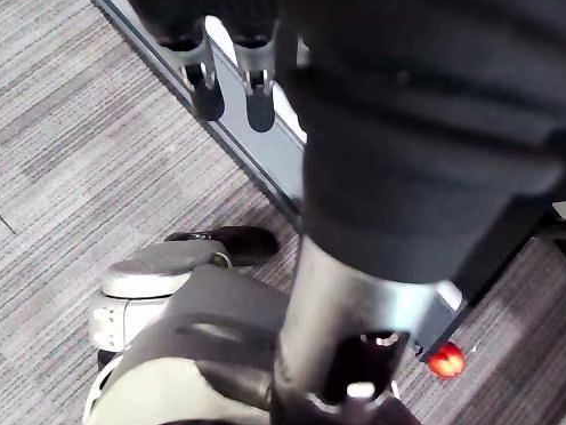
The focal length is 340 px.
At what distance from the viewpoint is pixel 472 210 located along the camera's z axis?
6.3cm

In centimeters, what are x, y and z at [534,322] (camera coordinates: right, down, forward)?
(48.0, 21.0, 64.1)

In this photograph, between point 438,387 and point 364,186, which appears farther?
point 438,387

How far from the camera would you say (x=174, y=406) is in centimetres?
13.0

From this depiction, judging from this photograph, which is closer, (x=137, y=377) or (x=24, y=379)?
(x=137, y=377)

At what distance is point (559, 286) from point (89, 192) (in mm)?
877

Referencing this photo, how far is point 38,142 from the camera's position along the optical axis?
0.569 meters

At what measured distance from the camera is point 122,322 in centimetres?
28.6

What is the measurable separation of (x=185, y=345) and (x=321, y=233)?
110mm

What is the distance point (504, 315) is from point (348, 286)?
0.705m

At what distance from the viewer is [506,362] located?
2.053ft

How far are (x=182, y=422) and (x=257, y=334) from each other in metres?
0.051

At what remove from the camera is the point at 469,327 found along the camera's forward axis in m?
0.621

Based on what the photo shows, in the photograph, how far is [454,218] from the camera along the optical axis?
2.53 inches

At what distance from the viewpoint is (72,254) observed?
1.838 feet

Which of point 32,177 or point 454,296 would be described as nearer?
point 454,296

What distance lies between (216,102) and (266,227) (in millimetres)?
432

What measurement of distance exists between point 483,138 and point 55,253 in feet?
2.097

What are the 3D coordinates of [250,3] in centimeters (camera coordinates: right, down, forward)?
(-0.8, -4.9, 8.1)

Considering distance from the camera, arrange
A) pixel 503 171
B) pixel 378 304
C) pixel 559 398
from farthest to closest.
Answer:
pixel 559 398 → pixel 378 304 → pixel 503 171

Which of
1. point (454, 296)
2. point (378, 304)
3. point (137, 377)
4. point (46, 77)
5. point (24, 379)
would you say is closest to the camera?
point (378, 304)

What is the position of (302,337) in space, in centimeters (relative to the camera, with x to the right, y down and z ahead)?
(0.6, 3.4, 9.5)

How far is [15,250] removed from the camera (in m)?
0.551
